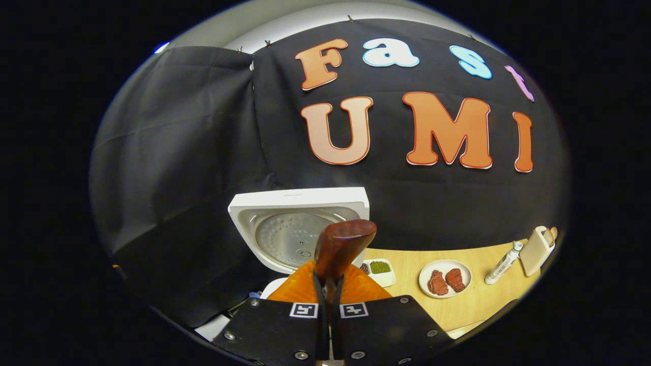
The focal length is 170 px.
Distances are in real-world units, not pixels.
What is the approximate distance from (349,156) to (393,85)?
15.67 inches

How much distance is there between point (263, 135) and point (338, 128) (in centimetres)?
43.9

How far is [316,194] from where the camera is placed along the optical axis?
229 mm

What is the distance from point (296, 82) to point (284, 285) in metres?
0.871

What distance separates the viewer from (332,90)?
58.7cm

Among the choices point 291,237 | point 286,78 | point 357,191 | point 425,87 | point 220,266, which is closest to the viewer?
point 357,191

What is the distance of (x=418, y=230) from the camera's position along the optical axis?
62.2 centimetres

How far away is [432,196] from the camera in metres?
0.557

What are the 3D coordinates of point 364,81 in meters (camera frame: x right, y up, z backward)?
(0.157, 0.489, -0.516)

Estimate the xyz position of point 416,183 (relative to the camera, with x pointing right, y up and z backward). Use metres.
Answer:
(0.361, 0.017, -0.573)

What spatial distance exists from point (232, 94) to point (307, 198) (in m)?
0.831

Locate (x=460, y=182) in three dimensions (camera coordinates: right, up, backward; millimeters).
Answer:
(536, 22, -484)

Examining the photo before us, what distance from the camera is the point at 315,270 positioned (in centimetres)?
9.8

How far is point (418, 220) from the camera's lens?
2.008 feet

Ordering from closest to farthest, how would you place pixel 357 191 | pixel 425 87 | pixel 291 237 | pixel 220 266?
pixel 357 191, pixel 291 237, pixel 425 87, pixel 220 266

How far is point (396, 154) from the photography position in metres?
0.574

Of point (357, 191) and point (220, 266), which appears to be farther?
point (220, 266)

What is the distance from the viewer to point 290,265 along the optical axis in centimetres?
32.4

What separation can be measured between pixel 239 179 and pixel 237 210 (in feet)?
1.800

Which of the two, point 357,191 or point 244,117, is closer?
point 357,191

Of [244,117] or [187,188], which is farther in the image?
[244,117]

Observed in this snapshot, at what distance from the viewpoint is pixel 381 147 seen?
59.1 cm

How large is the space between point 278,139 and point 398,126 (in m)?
0.590
